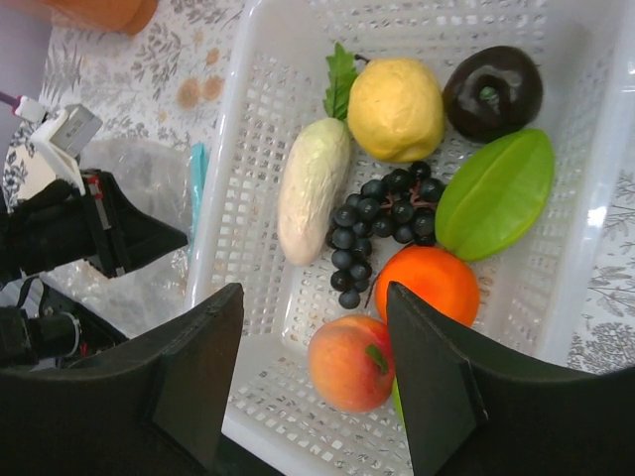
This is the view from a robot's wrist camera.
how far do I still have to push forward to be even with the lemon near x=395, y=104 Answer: 0.164 meters
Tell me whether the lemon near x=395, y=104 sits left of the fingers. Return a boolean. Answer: false
